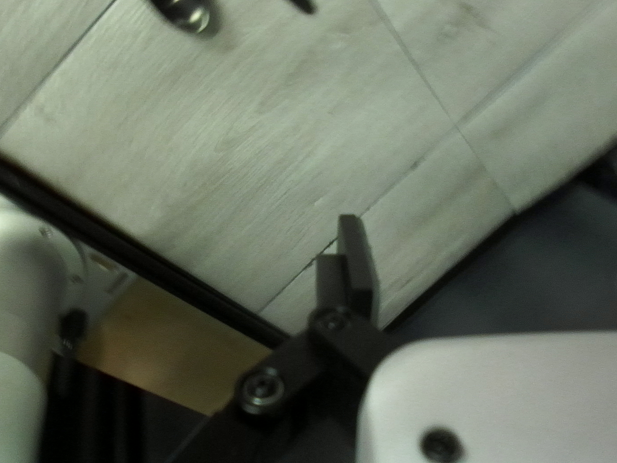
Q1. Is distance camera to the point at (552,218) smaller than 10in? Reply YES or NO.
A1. NO

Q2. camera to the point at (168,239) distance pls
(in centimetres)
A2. approximately 45.9cm

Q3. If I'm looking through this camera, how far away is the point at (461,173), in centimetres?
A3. approximately 51.9cm

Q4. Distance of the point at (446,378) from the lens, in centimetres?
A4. approximately 7.6cm

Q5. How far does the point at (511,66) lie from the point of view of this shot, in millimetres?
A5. approximately 465mm

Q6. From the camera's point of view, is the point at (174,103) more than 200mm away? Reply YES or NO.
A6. YES

